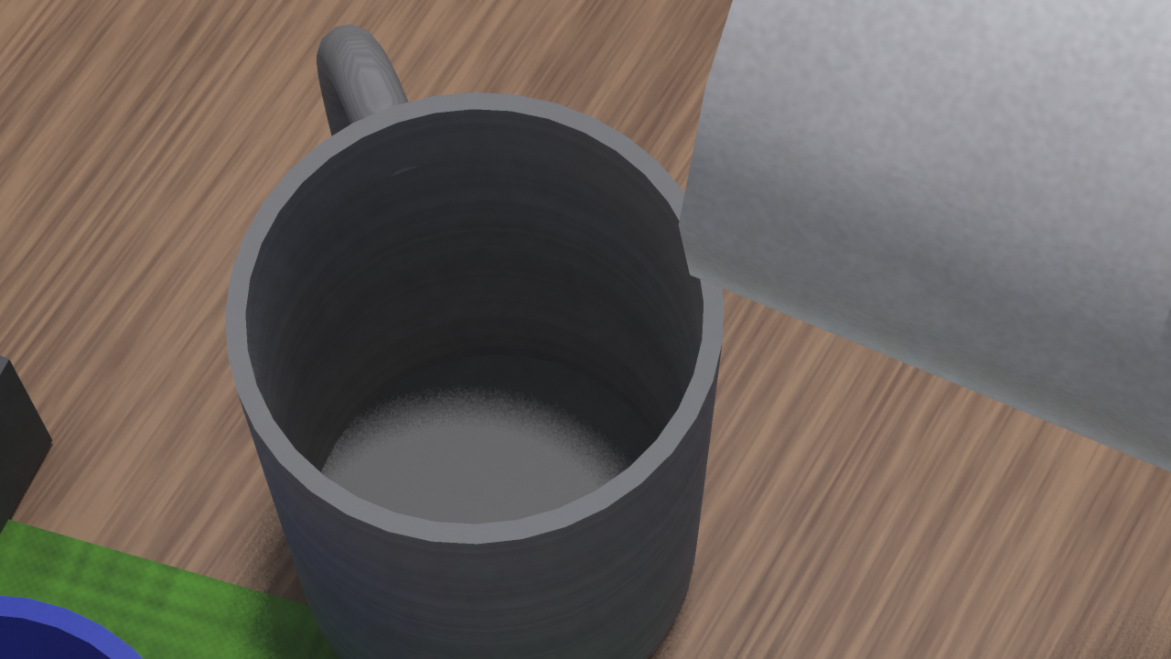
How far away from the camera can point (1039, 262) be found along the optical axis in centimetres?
17.5

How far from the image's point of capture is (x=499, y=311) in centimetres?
43.4

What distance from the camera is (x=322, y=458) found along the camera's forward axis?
0.439 m

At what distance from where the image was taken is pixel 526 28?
488mm

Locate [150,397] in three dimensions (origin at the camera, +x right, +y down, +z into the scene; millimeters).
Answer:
(-82, 13, 454)

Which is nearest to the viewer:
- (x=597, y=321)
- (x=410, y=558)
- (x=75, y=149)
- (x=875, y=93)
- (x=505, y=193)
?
(x=875, y=93)

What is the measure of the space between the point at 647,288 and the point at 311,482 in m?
0.078

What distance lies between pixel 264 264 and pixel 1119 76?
0.707 feet

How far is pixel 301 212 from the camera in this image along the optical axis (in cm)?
36.9

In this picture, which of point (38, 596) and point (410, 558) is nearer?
point (410, 558)

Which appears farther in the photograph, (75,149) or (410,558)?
(75,149)

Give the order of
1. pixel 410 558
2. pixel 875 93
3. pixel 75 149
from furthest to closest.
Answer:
pixel 75 149 → pixel 410 558 → pixel 875 93

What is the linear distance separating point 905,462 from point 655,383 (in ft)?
0.182

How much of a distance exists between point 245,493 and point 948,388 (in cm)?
13.4

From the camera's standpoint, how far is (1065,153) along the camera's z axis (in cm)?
16.9

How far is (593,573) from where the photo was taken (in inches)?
14.34

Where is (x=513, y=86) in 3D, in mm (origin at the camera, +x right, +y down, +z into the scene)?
(-14, -49, 483)

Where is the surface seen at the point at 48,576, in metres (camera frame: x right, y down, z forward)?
(-0.098, 0.045, 0.438)

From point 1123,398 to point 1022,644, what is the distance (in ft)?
0.851

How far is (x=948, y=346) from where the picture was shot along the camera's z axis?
7.46 inches

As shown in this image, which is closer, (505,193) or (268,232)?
(268,232)

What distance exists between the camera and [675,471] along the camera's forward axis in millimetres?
355

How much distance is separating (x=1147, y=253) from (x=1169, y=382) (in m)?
0.013
